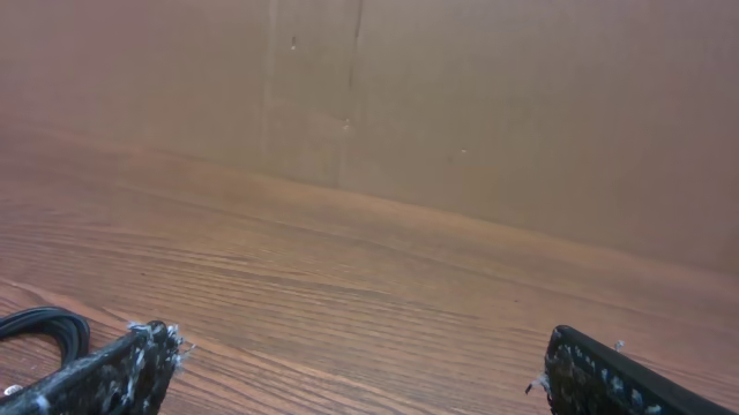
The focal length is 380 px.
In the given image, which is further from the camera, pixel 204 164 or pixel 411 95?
pixel 204 164

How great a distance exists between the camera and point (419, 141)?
1.949 ft

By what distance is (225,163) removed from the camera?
2.248ft

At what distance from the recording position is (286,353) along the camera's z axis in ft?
1.042

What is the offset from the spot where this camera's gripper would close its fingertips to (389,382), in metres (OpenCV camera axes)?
(0.019, 0.110, 0.210)

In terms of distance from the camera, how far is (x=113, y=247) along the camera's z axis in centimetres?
41.6

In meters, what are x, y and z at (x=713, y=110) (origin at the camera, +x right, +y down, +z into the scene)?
(0.463, -0.128, 0.496)

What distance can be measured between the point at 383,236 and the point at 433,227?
3.56 inches

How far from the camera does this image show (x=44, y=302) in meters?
0.330

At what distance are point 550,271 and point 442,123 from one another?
261 millimetres

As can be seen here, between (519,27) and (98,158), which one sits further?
(98,158)

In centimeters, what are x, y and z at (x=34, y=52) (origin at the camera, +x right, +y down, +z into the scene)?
(-61.2, -28.2, 68.5)

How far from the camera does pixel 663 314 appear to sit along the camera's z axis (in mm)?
444

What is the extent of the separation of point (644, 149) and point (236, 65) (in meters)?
0.635

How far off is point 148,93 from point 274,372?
1.930 feet

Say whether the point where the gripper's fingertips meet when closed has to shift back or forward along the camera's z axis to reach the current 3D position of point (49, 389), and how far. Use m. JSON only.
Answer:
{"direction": "back", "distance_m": 0.034}

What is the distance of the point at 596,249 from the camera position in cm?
57.3

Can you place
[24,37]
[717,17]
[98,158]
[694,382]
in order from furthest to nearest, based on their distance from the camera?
[24,37] > [98,158] > [717,17] > [694,382]

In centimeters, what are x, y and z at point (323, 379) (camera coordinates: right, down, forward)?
(-3.4, 14.0, 29.9)

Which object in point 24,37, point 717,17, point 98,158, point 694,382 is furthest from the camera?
point 24,37

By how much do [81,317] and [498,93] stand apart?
55.0 cm

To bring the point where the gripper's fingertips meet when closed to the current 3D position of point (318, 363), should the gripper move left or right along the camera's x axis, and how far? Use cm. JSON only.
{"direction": "left", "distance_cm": 4.0}

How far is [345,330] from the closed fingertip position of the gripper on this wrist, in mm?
269

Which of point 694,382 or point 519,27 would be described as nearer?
point 694,382

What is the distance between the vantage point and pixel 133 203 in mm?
510

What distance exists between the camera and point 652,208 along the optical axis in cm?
55.5

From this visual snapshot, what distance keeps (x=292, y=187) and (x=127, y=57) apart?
0.373m
